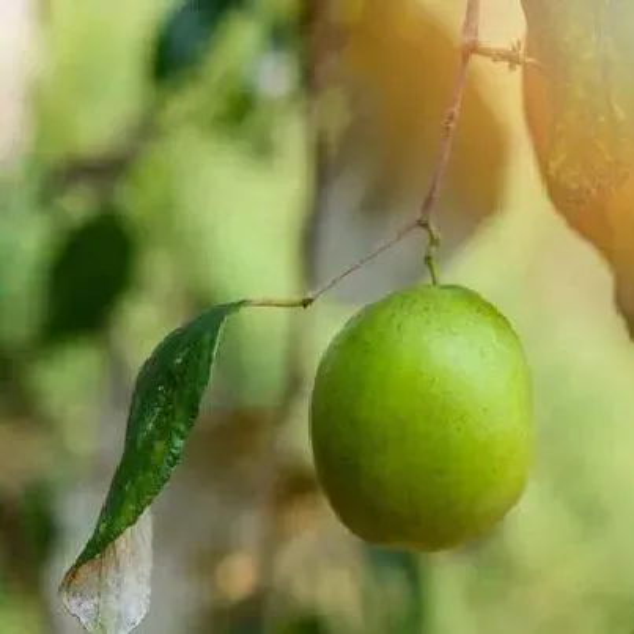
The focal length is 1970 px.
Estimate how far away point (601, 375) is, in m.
0.628
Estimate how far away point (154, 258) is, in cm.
64.6
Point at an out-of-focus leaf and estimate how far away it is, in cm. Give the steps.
Position in the image: (88, 277)
Opposite edges: (55, 340), (118, 214)
Apparent size = √((118 − 55)² + (340 − 214)²) = 141 px
True size ≈ 4.4 cm
Distance = focal length × true size ÷ apparent size = 1970 × 4.4 ÷ 141 = 61.5 cm
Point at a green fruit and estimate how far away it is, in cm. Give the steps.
Position in the image: (423, 419)
Opposite edges: (408, 548), (439, 287)
Apparent size = √((439 − 408)² + (548 − 287)²) = 263 px
True size ≈ 5.1 cm
Distance = focal length × true size ÷ apparent size = 1970 × 5.1 ÷ 263 = 38.2 cm
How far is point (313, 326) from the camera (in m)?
0.631
